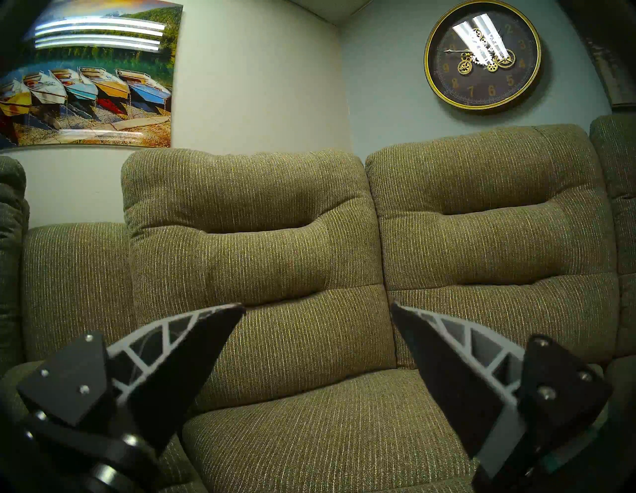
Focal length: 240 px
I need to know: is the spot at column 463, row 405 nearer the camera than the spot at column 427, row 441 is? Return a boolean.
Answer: True
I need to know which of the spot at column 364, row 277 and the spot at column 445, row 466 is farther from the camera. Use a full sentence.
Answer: Of the spot at column 364, row 277 and the spot at column 445, row 466, the one sitting further away is the spot at column 364, row 277.
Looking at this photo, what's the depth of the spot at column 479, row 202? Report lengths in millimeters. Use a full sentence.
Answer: The range from the camera to the spot at column 479, row 202 is 629 millimeters.
